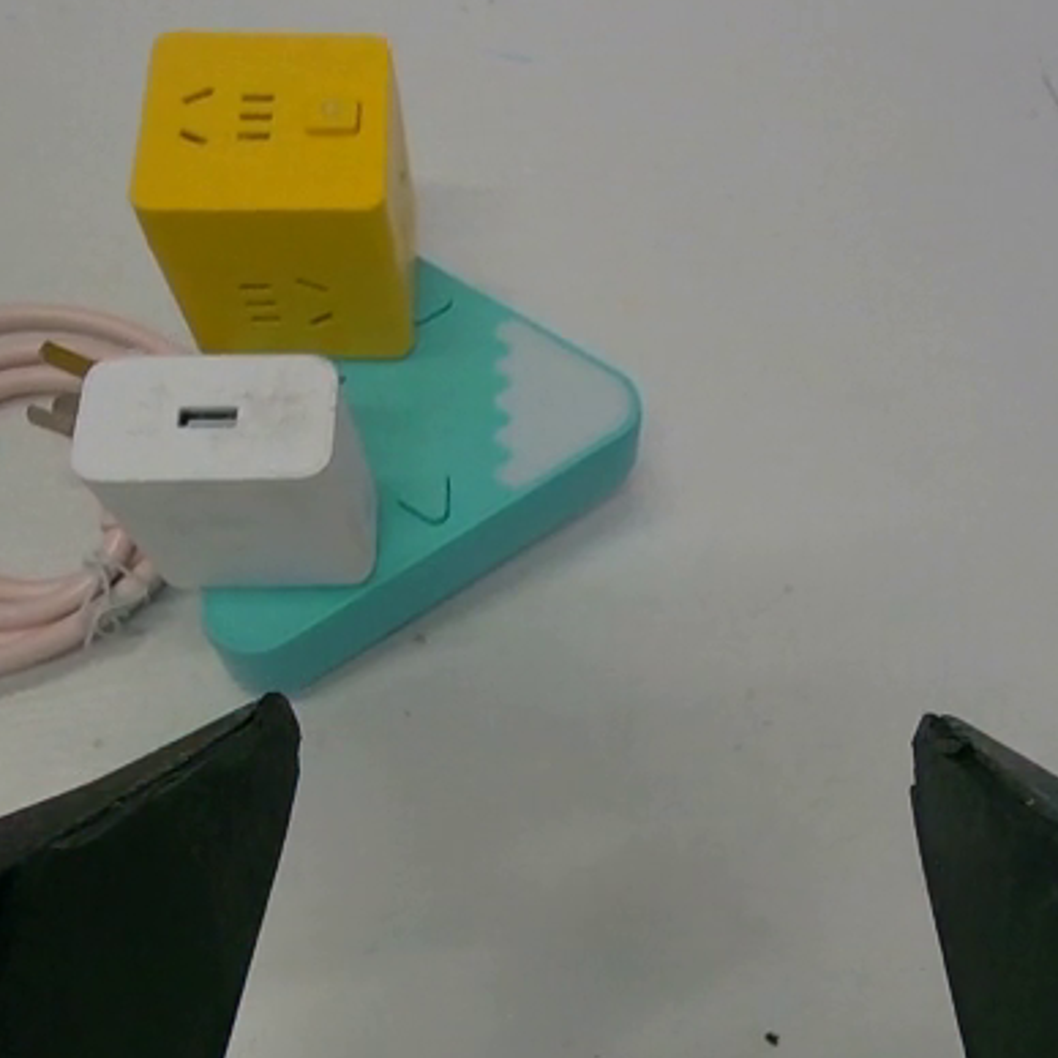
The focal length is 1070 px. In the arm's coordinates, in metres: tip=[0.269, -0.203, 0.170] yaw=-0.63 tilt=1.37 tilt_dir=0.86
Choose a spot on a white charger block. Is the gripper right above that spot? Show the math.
White charger block: pixel (227, 462)
Spot straight below the gripper: (428, 928)
Offset right in the picture ≈ -0.063 m
Offset up in the picture ≈ 0.075 m
Picture right, in the arm's axes = (cos(yaw), sin(yaw)) = (cos(-0.63), sin(-0.63)) = (0.808, -0.589)
Picture up, in the arm's axes = (-sin(yaw), cos(yaw)) = (0.589, 0.808)
Move = offset right × picture right + offset up × picture up = -0.063 × (0.808, -0.589) + 0.075 × (0.589, 0.808) = (-0.007, 0.098) m
New position = tip + move = (0.269, -0.203) + (-0.007, 0.098) = (0.262, -0.105) m
Distance to move = √((-0.007)² + 0.098²) = 0.098 m
Lined up (within 0.02 m)? 0.098 ≥ 0.02, so no
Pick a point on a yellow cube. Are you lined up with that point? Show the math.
Yellow cube: pixel (271, 197)
Spot straight below the gripper: (428, 928)
Offset right in the picture ≈ -0.066 m
Offset up in the picture ≈ 0.146 m
Picture right, in the arm's axes = (cos(yaw), sin(yaw)) = (cos(-0.63), sin(-0.63)) = (0.808, -0.589)
Picture up, in the arm's axes = (-sin(yaw), cos(yaw)) = (0.589, 0.808)
Move = offset right × picture right + offset up × picture up = -0.066 × (0.808, -0.589) + 0.146 × (0.589, 0.808) = (0.033, 0.157) m
New position = tip + move = (0.269, -0.203) + (0.033, 0.157) = (0.302, -0.046) m
Distance to move = √(0.033² + 0.157²) = 0.160 m
Lined up (within 0.02 m)? 0.160 ≥ 0.02, so no
